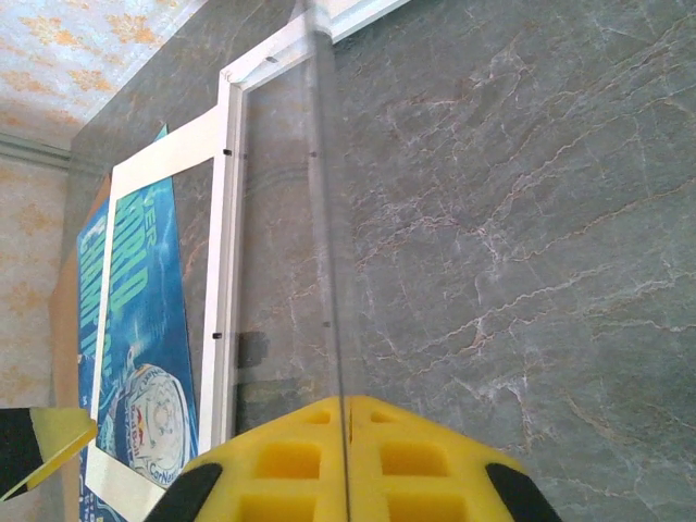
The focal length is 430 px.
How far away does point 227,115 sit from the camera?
1.102 feet

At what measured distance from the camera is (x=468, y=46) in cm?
22.4

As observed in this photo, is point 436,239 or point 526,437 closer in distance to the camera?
point 526,437

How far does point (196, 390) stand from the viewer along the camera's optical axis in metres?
0.369

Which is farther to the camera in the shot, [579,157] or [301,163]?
[301,163]

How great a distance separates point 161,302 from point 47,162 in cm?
53.9

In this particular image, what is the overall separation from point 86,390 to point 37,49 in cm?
42.9

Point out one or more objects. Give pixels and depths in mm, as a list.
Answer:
- pane (288,218): 309 mm

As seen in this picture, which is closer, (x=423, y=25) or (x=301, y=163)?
(x=423, y=25)

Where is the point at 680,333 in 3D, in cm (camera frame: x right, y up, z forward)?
(11.9, -2.7, 15.2)

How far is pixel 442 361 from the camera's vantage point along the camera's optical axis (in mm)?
215

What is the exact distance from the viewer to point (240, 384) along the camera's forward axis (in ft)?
1.071

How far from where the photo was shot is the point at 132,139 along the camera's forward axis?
21.21 inches

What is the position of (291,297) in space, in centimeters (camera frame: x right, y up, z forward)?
(-4.2, -2.8, 29.7)

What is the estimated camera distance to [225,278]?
0.318 metres

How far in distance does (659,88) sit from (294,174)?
0.712ft

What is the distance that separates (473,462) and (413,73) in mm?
229

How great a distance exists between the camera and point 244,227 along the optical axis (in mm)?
344
